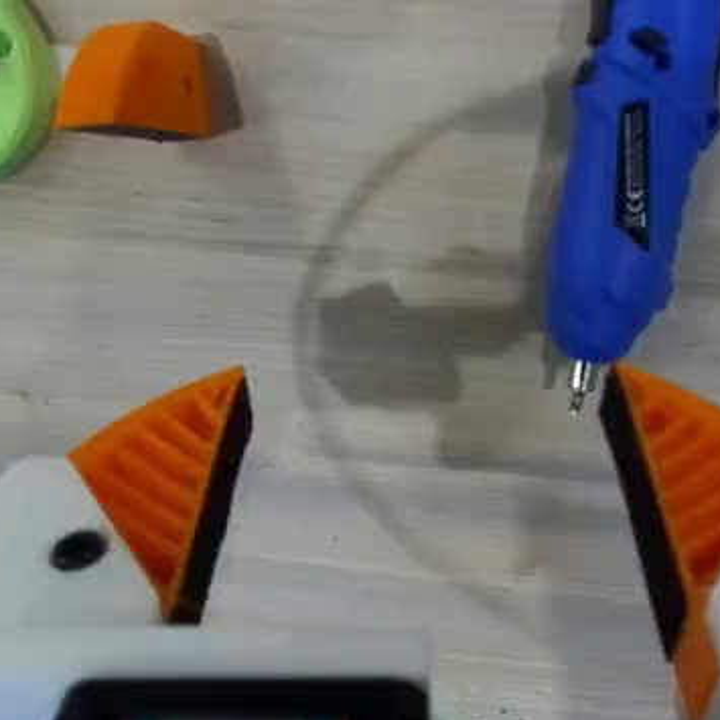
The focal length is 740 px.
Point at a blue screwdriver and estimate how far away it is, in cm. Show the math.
Location: (645, 92)
Opposite edges: (561, 191), (681, 210)
Apparent size = √((681 - 561)² + (210 - 191)²) = 121 px
Actual size ≈ 4.3 cm
Depth = focal length · actual size / apparent size = 740 · 4.3 / 121 = 26.3 cm
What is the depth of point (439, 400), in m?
0.33
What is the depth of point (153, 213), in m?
0.32
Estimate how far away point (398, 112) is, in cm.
30.4
